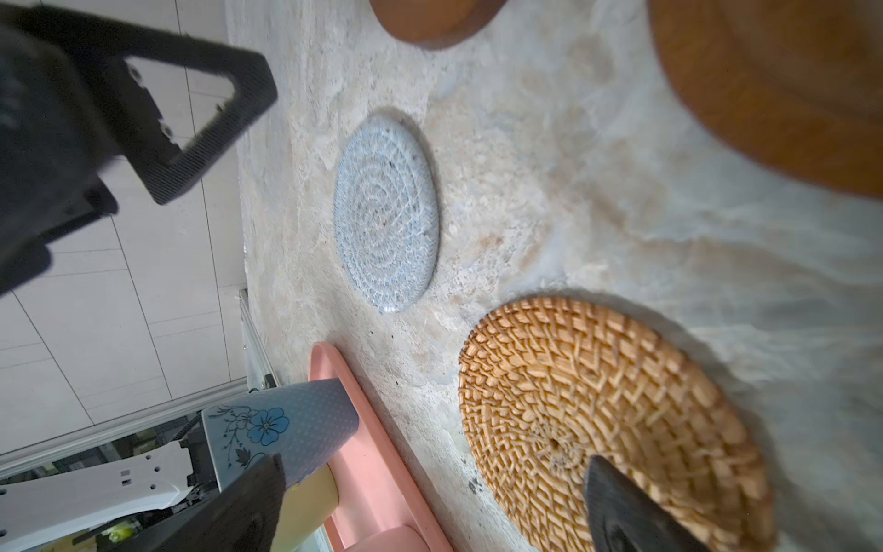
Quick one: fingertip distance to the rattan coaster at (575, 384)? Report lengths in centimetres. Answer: approx. 5.9 cm
